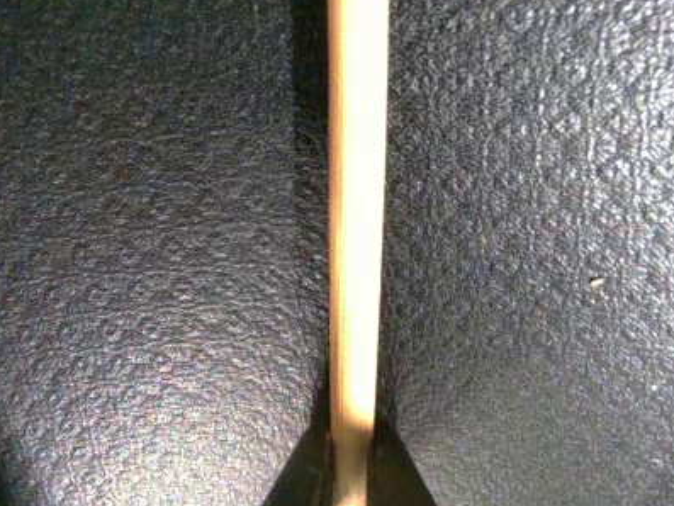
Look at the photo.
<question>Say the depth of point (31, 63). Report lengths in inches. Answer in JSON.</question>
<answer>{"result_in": 2.7}</answer>
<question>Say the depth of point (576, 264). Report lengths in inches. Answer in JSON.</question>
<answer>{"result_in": 3.1}</answer>
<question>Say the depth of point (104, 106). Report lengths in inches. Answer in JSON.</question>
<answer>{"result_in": 2.8}</answer>
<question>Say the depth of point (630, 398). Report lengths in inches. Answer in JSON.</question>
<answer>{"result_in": 3.5}</answer>
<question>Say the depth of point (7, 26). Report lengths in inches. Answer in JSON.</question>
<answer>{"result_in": 2.7}</answer>
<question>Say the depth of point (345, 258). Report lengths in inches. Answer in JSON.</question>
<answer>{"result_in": 3.0}</answer>
